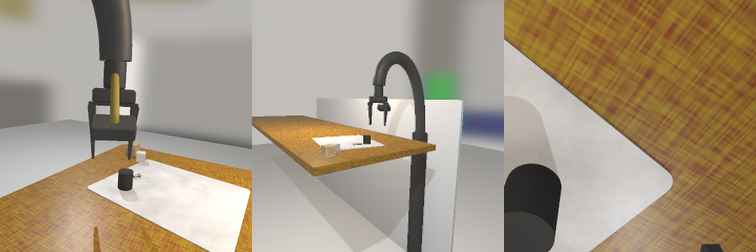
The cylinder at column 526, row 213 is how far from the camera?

About 5.7 in from the camera.

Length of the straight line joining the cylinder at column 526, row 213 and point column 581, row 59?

They're about 3.1 in apart.

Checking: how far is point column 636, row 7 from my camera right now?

Point column 636, row 7 sits about 5.7 in away.

